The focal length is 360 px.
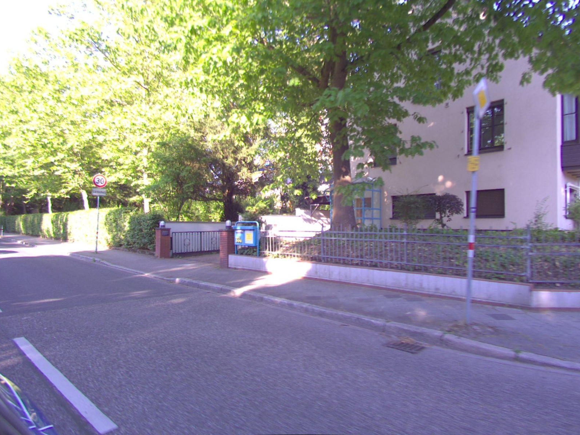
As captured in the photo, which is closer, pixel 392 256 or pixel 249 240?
pixel 392 256

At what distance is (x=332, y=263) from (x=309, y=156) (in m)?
6.51

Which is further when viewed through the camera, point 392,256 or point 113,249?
point 113,249

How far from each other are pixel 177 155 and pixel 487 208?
1288 centimetres

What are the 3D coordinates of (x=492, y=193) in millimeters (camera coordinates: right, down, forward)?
(7613, -879, 13328)

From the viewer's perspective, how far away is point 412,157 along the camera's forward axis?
15649mm

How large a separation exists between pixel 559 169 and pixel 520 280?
27.6ft

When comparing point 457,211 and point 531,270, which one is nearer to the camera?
point 531,270

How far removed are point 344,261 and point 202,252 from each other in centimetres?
910

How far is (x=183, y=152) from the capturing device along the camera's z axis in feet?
52.7

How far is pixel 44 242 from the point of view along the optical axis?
79.3 ft

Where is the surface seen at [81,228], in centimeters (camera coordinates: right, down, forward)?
(-1226, 64, 2179)

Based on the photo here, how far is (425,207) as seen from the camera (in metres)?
12.1

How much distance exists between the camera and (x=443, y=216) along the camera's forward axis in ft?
47.9

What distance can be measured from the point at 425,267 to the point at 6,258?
624 inches

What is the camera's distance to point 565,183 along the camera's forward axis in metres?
12.2

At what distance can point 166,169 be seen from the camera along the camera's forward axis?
15.8 metres

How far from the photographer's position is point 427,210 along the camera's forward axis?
40.9ft

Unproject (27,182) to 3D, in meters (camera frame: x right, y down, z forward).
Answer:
(-27.53, -3.62, 39.02)

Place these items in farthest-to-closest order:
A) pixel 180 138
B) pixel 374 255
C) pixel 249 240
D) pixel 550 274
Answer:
pixel 180 138 > pixel 249 240 > pixel 374 255 > pixel 550 274

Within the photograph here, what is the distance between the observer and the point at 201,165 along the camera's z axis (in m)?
17.2

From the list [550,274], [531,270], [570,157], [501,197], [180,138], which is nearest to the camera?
[531,270]

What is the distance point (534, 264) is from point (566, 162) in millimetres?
7804
